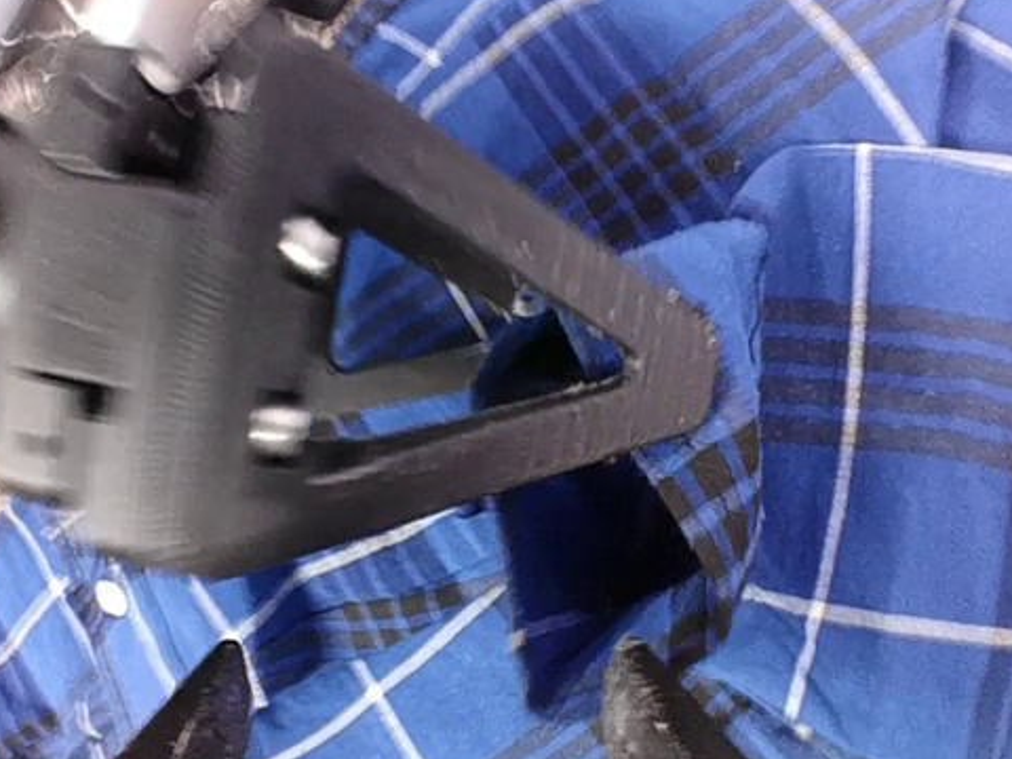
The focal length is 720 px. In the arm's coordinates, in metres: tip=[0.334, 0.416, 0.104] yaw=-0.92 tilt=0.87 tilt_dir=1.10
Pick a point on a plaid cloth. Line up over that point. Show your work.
Plaid cloth: pixel (793, 45)
Spot straight below the gripper: (573, 617)
Offset right in the picture ≈ 0.070 m
Offset up in the picture ≈ 0.130 m
Picture right, in the arm's axes = (cos(yaw), sin(yaw)) = (cos(-0.92), sin(-0.92)) = (0.606, -0.796)
Picture up, in the arm's axes = (-sin(yaw), cos(yaw)) = (0.796, 0.606)
Move = offset right × picture right + offset up × picture up = 0.070 × (0.606, -0.796) + 0.130 × (0.796, 0.606) = (0.146, 0.023) m
New position = tip + move = (0.334, 0.416) + (0.146, 0.023) = (0.480, 0.439) m
Distance to move = √(0.146² + 0.023²) = 0.148 m
Lined up before moving (within 0.02 m)? 0.148 ≥ 0.02, so no
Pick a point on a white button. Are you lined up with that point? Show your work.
White button: pixel (110, 593)
Spot straight below the gripper: (573, 617)
Offset right in the picture ≈ -0.167 m
Offset up in the picture ≈ -0.006 m (measured in the arm's xy plane; from this camera angle, the point appears above the landing spot)
Picture right, in the arm's axes = (cos(yaw), sin(yaw)) = (cos(-0.92), sin(-0.92)) = (0.606, -0.796)
Picture up, in the arm's axes = (-sin(yaw), cos(yaw)) = (0.796, 0.606)
Move = offset right × picture right + offset up × picture up = -0.167 × (0.606, -0.796) + (-0.006) × (0.796, 0.606) = (-0.106, 0.129) m
New position = tip + move = (0.334, 0.416) + (-0.106, 0.129) = (0.228, 0.545) m
Distance to move = √((-0.106)² + 0.129²) = 0.167 m
Lined up (within 0.02 m)? 0.167 ≥ 0.02, so no
